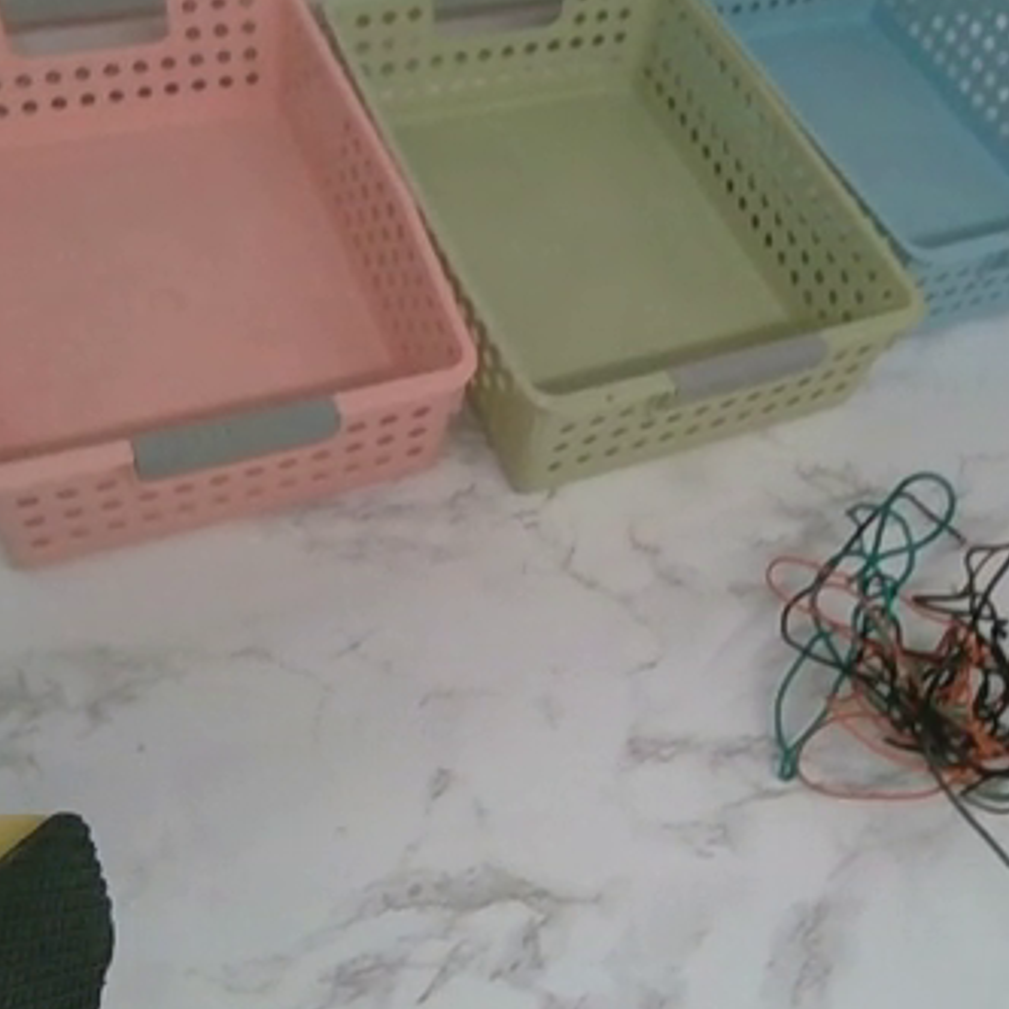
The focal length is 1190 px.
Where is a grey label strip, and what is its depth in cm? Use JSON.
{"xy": [250, 433], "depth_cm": 45.9}
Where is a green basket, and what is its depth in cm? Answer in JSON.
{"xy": [676, 287], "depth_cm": 65.4}
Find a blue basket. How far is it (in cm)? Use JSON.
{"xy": [986, 150], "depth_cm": 76.5}
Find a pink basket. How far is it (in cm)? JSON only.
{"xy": [183, 308], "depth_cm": 58.6}
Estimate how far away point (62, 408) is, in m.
0.54
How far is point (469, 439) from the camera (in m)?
0.58
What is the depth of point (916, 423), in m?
0.63
